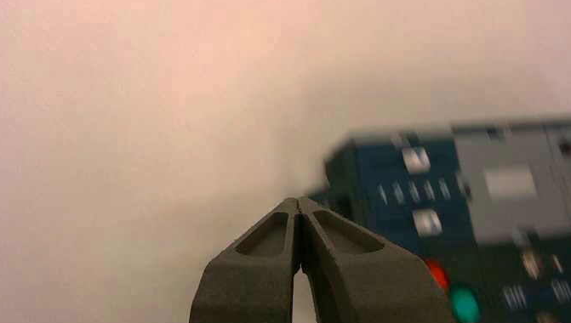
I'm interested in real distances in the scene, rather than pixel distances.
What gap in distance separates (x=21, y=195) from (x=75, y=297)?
12.0 cm

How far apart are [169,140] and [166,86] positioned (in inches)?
2.55

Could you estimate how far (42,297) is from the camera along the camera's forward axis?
1.175ft

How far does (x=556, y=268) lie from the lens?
34.3 cm

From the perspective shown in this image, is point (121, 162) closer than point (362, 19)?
Yes

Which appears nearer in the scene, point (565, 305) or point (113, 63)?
point (565, 305)

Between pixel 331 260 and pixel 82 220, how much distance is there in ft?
1.193

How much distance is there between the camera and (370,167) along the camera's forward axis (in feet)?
1.103

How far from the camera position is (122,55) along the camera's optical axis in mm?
414

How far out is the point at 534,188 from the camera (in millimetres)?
356

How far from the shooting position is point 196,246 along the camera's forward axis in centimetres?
38.7

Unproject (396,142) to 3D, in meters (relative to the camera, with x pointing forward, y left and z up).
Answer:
(0.344, -0.103, 0.018)

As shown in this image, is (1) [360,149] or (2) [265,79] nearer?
(1) [360,149]

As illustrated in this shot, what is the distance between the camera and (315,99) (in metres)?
0.436

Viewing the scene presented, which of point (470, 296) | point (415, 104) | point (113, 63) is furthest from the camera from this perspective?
point (415, 104)

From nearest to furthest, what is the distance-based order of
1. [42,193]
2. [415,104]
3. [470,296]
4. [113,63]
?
[470,296] → [42,193] → [113,63] → [415,104]

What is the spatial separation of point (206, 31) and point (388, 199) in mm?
285

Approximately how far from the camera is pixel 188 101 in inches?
16.31

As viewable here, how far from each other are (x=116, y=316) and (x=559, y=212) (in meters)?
0.439

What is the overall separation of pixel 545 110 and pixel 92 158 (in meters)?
0.549

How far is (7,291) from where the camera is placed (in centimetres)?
35.5

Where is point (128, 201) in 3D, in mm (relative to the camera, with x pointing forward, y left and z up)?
(386, 166, -43)

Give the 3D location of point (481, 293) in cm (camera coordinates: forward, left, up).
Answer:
(32.8, -16.9, -11.5)
